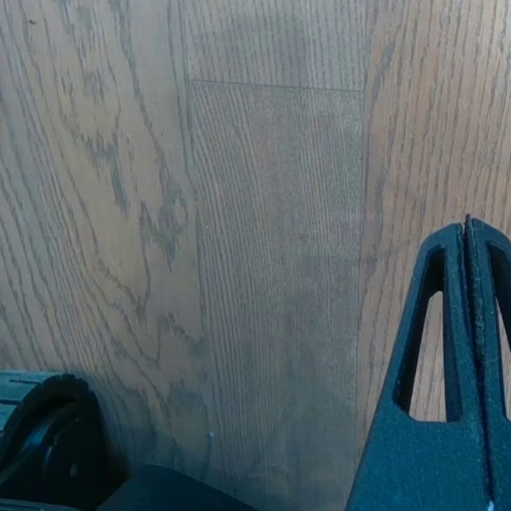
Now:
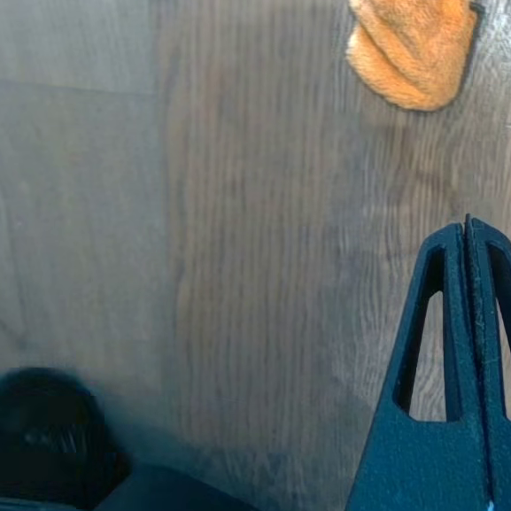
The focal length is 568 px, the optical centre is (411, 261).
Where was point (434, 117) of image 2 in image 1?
out of view
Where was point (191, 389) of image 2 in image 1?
[372, 391]
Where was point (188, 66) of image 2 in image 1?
[401, 60]
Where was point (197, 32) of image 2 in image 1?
[413, 24]
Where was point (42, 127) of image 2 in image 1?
[242, 127]
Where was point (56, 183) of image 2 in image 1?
[251, 184]
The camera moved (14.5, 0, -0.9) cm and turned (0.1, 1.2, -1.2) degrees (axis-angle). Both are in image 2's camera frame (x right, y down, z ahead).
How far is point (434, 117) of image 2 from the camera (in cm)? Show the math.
Match in image 1: out of view, so can't triangulate
Depth ≈ 40.1 cm
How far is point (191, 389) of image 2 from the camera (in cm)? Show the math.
Match in image 1: (372, 391)
Lens distortion: small
Without the rotation = (372, 391) rotated by (-0.1, -1.2, 1.2) degrees = (357, 391)
Disparity in x = 357 − 191 = 166 px
Pixels from centre = 357 − 411 = -54 px
Depth = (focal length × move right − pixels from centre × move ahead) ÷ disparity = (568 × 14.5 − (-54) × (-0.9)) ÷ 166 = (8236 − 48.6) ÷ 166 = 8187.4 ÷ 166 = 49.3 cm
